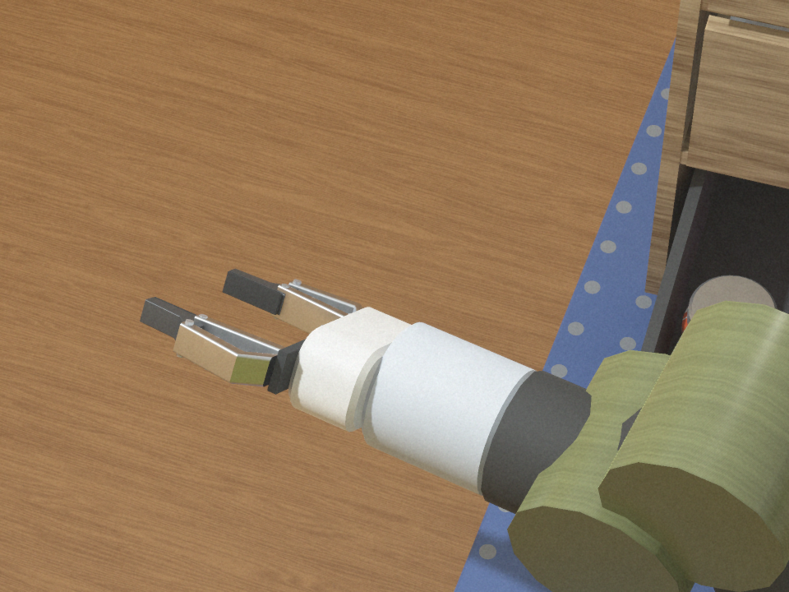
I need to know: is point x=615, y=176 nearer the camera than point x=584, y=542 is?
A: Yes
B: No
B

Give the depth of point x=448, y=341 relative to the camera.
A: 1.26 m
B: 2.03 m
A

Is point x=596, y=223 more in the foreground than point x=199, y=339?
A: No
B: Yes
A

Between point x=615, y=176 and point x=521, y=247, what's the distance?
A: 0.15 m
B: 0.07 m
A

Report the depth value at point x=521, y=247.
A: 2.79 m
B: 1.31 m
C: 0.61 m
A

Is point x=318, y=256 out past 6 m from the camera?
A: No
B: Yes
A

Using depth, how far is point x=199, y=339 from point x=584, y=542?
A: 0.22 m
B: 0.11 m
C: 0.08 m
D: 0.16 m
A

